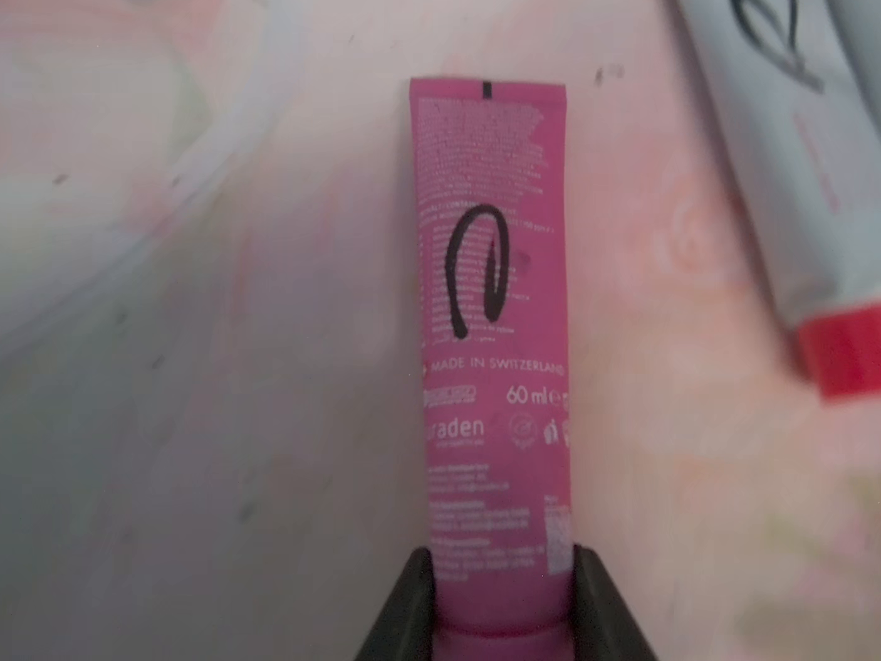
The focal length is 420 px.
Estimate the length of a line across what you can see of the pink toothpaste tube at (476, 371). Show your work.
Physical size ≈ 3.2 cm
Opposite edges: (423, 372), (567, 370)
Size in the image = √((567 − 423)² + (372 − 370)²) = 144 px
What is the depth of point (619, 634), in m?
0.068
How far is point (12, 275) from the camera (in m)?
0.123
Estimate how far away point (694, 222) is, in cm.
12.1
